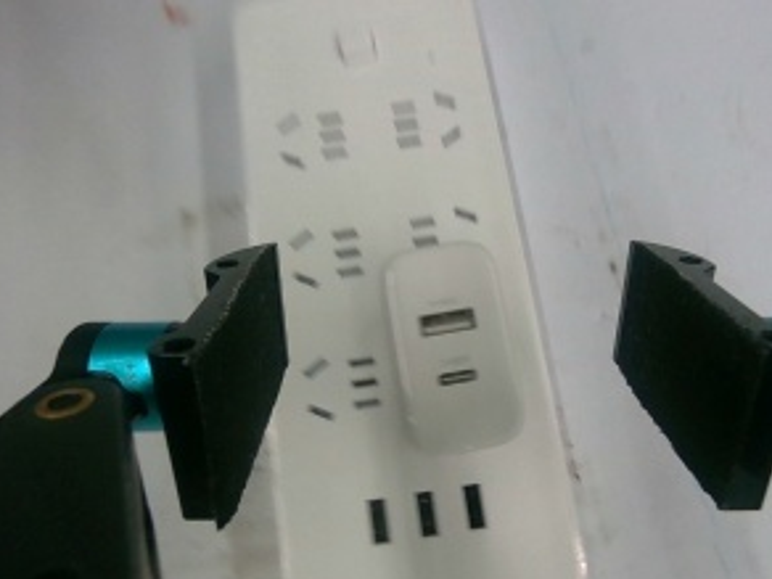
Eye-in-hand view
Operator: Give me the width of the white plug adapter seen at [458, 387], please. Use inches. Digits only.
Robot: 1.3
